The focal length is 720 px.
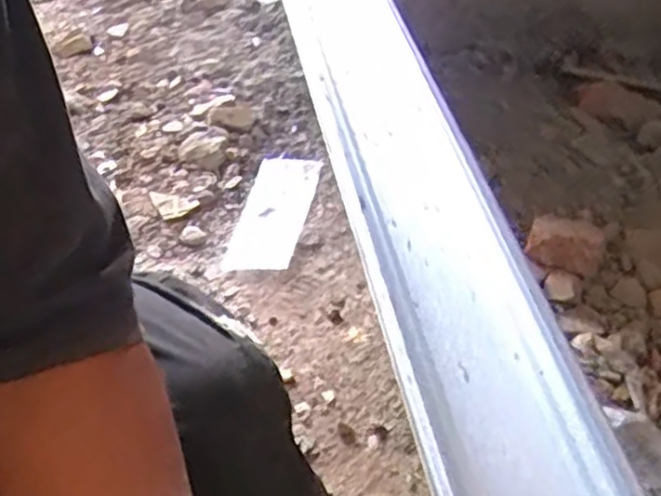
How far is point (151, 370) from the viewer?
0.314m

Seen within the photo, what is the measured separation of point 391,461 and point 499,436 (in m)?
0.342

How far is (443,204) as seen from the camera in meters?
0.407

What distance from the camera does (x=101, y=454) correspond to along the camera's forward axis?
283 mm

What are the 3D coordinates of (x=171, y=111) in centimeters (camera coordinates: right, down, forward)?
(-23.9, -20.5, 107.8)

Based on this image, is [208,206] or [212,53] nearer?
[208,206]

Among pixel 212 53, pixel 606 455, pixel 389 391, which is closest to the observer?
pixel 606 455

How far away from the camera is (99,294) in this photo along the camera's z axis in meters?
0.308

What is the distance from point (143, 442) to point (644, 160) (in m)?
0.866

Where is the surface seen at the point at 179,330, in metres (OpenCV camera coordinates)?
(-0.081, 0.045, 0.387)

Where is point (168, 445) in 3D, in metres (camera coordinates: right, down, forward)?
(-0.068, 0.083, 0.303)

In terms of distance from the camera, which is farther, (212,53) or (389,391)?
(212,53)

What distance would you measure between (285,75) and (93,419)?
860 mm

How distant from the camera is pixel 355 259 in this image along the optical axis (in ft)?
2.706

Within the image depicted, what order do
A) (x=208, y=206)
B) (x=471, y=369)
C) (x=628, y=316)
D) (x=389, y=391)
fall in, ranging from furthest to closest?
1. (x=208, y=206)
2. (x=628, y=316)
3. (x=389, y=391)
4. (x=471, y=369)

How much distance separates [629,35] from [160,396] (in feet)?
3.895

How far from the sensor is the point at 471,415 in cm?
32.9

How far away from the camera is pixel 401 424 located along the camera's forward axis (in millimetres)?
664

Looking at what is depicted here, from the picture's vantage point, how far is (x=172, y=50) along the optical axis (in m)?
1.205

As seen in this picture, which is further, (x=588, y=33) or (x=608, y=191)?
(x=588, y=33)

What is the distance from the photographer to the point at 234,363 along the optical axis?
37.9 centimetres

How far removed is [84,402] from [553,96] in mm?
942

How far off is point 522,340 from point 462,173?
119 millimetres
